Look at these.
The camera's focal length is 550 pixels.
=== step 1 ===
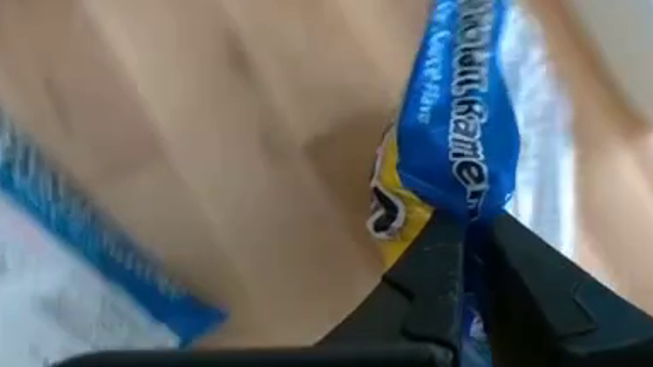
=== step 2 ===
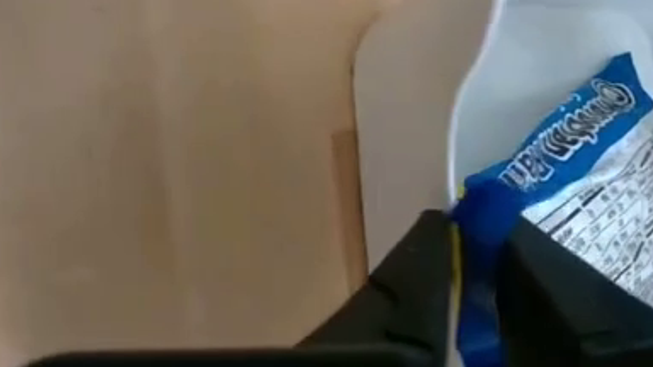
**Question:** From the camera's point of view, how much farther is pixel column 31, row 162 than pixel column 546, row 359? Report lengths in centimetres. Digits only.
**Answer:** 7.0

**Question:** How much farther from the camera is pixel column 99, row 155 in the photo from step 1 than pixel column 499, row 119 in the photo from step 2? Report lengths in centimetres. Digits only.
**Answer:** 4.5

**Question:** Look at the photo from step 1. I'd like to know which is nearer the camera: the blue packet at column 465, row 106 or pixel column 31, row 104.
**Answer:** blue packet at column 465, row 106

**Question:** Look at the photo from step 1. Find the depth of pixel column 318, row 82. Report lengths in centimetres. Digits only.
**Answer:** 23.1

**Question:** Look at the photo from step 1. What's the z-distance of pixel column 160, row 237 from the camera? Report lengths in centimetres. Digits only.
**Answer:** 21.5

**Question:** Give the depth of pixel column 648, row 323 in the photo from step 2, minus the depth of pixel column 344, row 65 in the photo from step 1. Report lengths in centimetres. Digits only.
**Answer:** -17.3

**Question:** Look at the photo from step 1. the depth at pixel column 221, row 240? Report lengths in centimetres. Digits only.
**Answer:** 21.8

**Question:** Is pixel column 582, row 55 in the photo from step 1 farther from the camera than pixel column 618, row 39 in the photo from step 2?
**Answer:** Yep.

